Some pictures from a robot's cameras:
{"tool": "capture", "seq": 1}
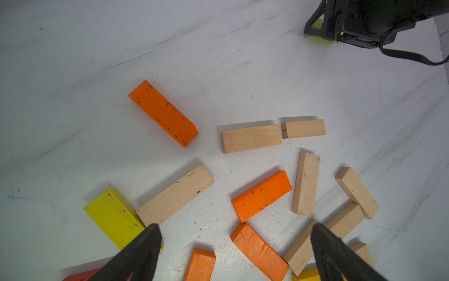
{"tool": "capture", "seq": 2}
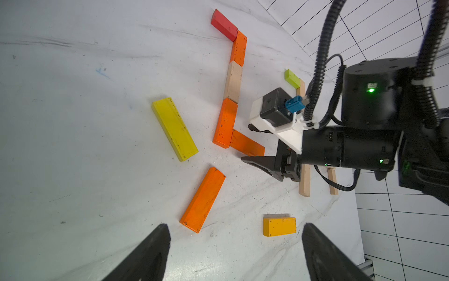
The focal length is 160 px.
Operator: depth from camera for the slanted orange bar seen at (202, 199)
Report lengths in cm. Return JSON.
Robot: {"answer_cm": 23.4}
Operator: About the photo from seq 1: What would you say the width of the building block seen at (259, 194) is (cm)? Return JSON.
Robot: {"answer_cm": 3.2}
